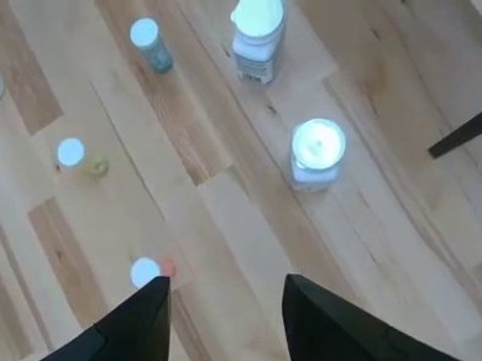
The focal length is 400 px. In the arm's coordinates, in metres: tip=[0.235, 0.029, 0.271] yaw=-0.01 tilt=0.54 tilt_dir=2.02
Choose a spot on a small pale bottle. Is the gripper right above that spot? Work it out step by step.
Small pale bottle: pixel (318, 136)
Going straight down, the gripper lands at: (279, 279)
Offset right in the image ≈ 0.036 m
Offset up in the image ≈ 0.107 m
Image right, in the arm's axes = (cos(yaw), sin(yaw)) = (cos(-0.01), sin(-0.01)) = (1.000, -0.010)
Image up, in the arm's axes = (-sin(yaw), cos(yaw)) = (0.010, 1.000)
Move = offset right × image right + offset up × image up = 0.036 × (1.000, -0.010) + 0.107 × (0.010, 1.000) = (0.037, 0.107) m
New position = tip + move = (0.235, 0.029) + (0.037, 0.107) = (0.272, 0.136) m
Distance to move = √(0.037² + 0.107²) = 0.113 m
Lined up (within 0.02 m)? 0.113 ≥ 0.02, so no
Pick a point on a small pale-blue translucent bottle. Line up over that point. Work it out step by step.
Small pale-blue translucent bottle: pixel (145, 36)
Going straight down, the gripper lands at: (279, 279)
Offset right in the image ≈ -0.108 m
Offset up in the image ≈ 0.218 m
Image right, in the arm's axes = (cos(yaw), sin(yaw)) = (cos(-0.01), sin(-0.01)) = (1.000, -0.010)
Image up, in the arm's axes = (-sin(yaw), cos(yaw)) = (0.010, 1.000)
Move = offset right × image right + offset up × image up = -0.108 × (1.000, -0.010) + 0.218 × (0.010, 1.000) = (-0.106, 0.219) m
New position = tip + move = (0.235, 0.029) + (-0.106, 0.219) = (0.129, 0.248) m
Distance to move = √((-0.106)² + 0.219²) = 0.243 m
Already lined up (within 0.02 m)? 0.243 ≥ 0.02, so no
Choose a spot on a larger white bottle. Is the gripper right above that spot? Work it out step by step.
Larger white bottle: pixel (263, 22)
Going straight down, the gripper lands at: (279, 279)
Offset right in the image ≈ -0.001 m
Offset up in the image ≈ 0.202 m
Image right, in the arm's axes = (cos(yaw), sin(yaw)) = (cos(-0.01), sin(-0.01)) = (1.000, -0.010)
Image up, in the arm's axes = (-sin(yaw), cos(yaw)) = (0.010, 1.000)
Move = offset right × image right + offset up × image up = -0.001 × (1.000, -0.010) + 0.202 × (0.010, 1.000) = (0.001, 0.202) m
New position = tip + move = (0.235, 0.029) + (0.001, 0.202) = (0.236, 0.231) m
Distance to move = √(0.001² + 0.202²) = 0.202 m
Lined up (within 0.02 m)? 0.202 ≥ 0.02, so no
